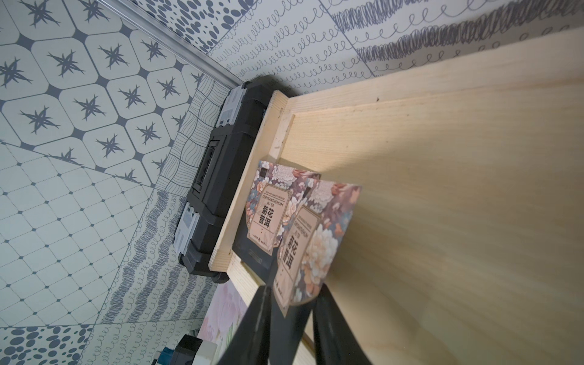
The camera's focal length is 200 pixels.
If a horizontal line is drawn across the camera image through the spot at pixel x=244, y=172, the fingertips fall below it.
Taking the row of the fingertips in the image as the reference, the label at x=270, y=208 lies above it.
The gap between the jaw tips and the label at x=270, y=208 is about 86mm.
